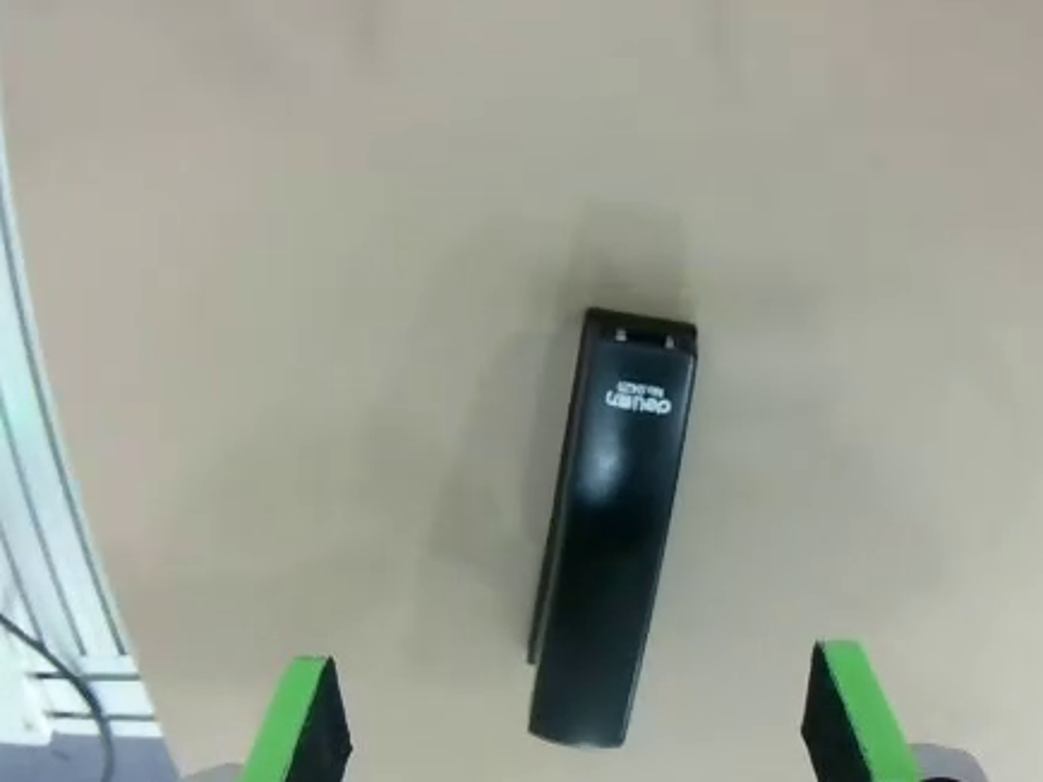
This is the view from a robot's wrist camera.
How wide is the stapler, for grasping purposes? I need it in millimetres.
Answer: Approx. 30 millimeters
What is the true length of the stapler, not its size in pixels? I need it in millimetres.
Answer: Approx. 118 millimeters
